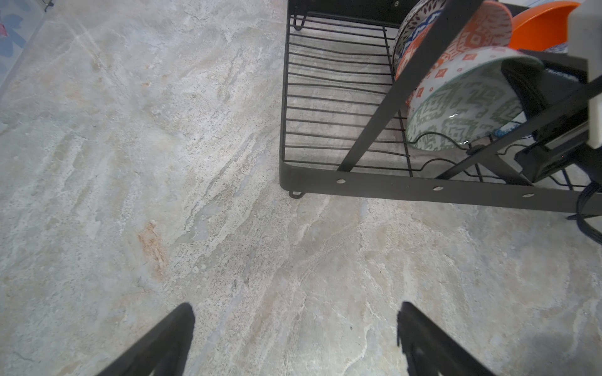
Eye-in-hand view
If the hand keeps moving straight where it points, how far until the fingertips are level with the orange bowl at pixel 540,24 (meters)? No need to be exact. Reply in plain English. Counting only the direction the gripper points, the orange bowl at pixel 540,24 is ahead of the jaw tips by 0.26 m.
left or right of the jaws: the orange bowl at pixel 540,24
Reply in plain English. To line up with the orange bowl at pixel 540,24, the gripper must shift right.
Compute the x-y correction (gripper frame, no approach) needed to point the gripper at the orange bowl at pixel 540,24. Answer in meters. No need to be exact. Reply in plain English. Aligning the claw with the orange bowl at pixel 540,24 in the gripper's frame takes 0.30 m to the right and 0.14 m up.
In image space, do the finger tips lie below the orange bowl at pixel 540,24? Yes.
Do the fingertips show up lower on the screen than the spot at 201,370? No.
